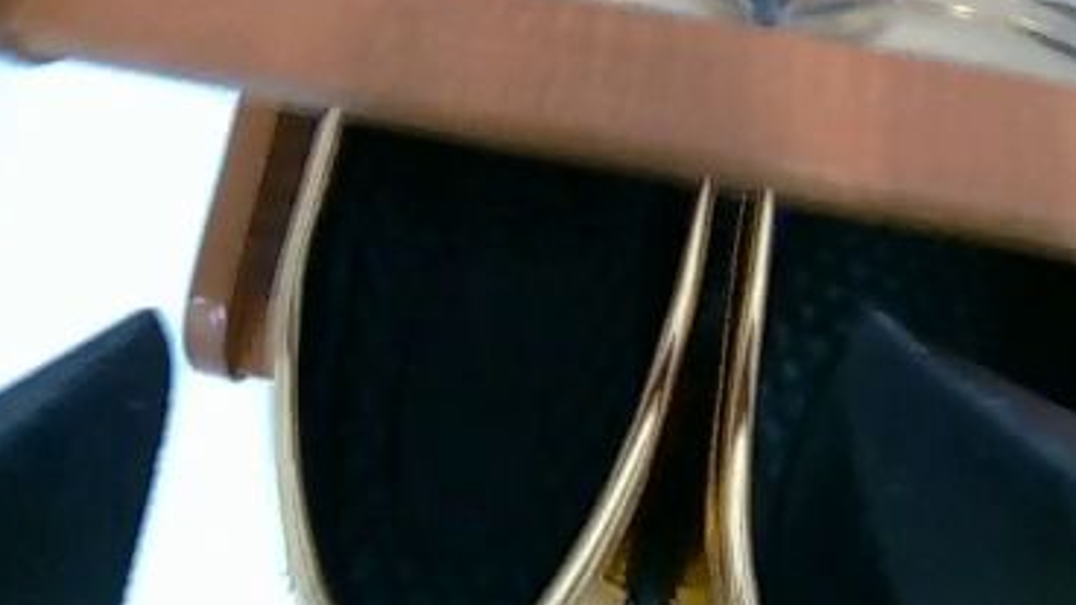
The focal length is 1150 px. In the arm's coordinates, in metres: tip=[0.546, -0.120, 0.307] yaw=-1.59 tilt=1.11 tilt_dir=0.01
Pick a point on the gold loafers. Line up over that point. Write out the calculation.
Gold loafers: at (489, 477)
Going straight down, the gripper lands at: (526, 377)
Gap right in the picture ~ -0.006 m
Gap up in the picture ~ -0.016 m
Picture right, in the arm's axes = (cos(yaw), sin(yaw)) = (cos(-1.59), sin(-1.59)) = (-0.019, -1.000)
Picture up, in the arm's axes = (-sin(yaw), cos(yaw)) = (1.000, -0.019)
Move = gap right * picture right + gap up * picture up = -0.006 * (-0.019, -1.000) + (-0.016) * (1.000, -0.019) = (-0.016, 0.006) m
Target = tip + move = (0.546, -0.120) + (-0.016, 0.006) = (0.530, -0.114) m
Length of the move = sqrt((-0.016)**2 + 0.006**2) = 0.017 m
Already lined up (within 0.02 m)? 0.017 < 0.02, so yes
